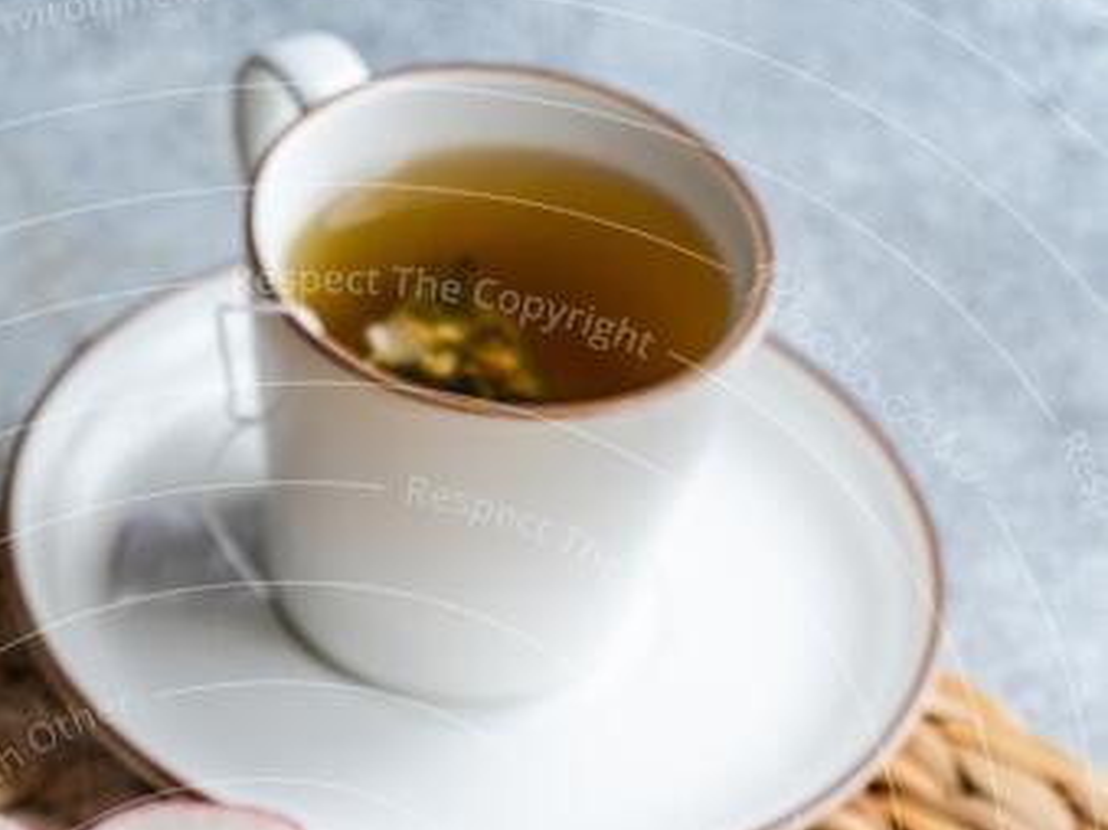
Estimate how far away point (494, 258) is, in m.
0.86
